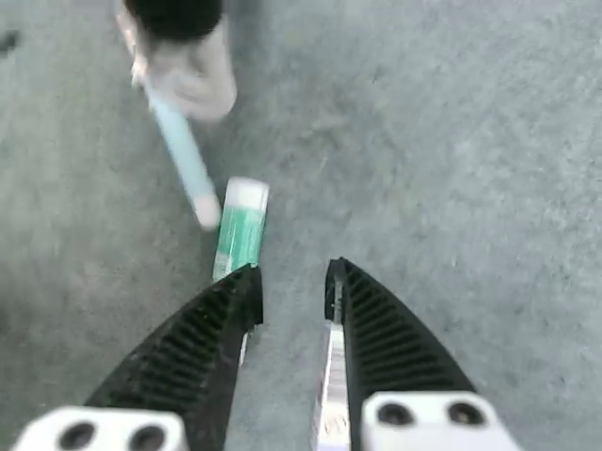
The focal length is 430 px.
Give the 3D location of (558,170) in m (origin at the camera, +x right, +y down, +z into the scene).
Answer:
(0.142, -0.028, 0.232)

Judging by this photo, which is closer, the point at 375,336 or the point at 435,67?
the point at 375,336

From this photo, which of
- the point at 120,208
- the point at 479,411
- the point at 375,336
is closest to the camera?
the point at 479,411

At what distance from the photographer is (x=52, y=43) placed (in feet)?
0.649

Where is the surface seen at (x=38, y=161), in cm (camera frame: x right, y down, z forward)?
(-11.7, -2.8, 19.5)

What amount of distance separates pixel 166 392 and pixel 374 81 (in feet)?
0.607

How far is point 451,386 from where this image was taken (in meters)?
0.084

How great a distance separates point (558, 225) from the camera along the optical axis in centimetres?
23.0

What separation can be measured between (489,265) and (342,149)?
98 millimetres

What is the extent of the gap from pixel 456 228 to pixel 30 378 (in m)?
0.214

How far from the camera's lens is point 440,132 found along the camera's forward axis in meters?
0.224

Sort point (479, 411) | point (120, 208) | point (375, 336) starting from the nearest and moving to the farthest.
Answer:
point (479, 411) < point (375, 336) < point (120, 208)

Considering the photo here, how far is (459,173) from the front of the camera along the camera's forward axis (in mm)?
224

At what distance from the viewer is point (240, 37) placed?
0.211 m

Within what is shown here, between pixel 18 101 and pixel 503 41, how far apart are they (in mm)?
245

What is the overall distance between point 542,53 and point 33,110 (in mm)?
262

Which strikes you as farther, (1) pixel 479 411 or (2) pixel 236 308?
(2) pixel 236 308

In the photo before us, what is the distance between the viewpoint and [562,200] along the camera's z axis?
0.759 feet

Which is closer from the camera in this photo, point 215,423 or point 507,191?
point 215,423

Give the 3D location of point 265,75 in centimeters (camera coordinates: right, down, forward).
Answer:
(-1.5, -7.3, 21.2)

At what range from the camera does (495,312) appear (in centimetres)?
22.2

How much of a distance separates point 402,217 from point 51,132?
0.172m

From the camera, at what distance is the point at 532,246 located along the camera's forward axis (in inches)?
8.95
